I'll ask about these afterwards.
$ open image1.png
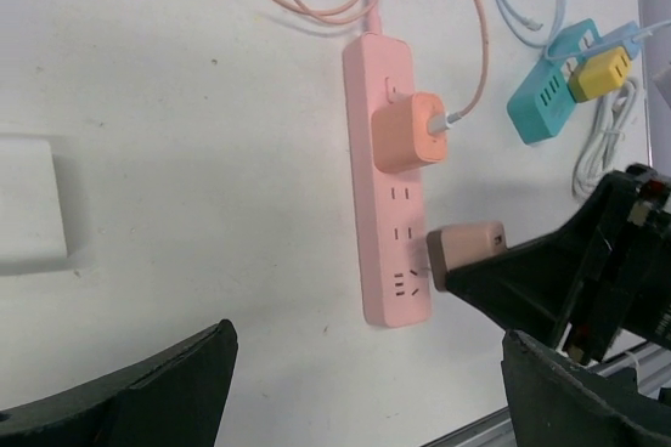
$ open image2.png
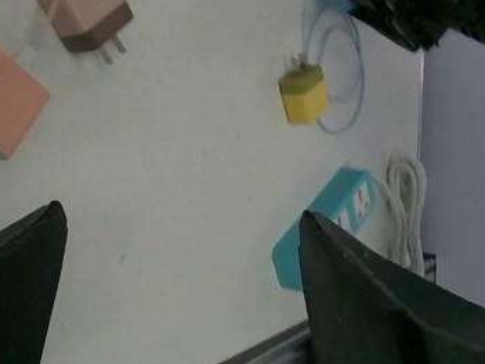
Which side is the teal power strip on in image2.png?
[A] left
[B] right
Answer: B
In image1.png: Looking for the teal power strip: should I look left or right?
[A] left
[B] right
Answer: B
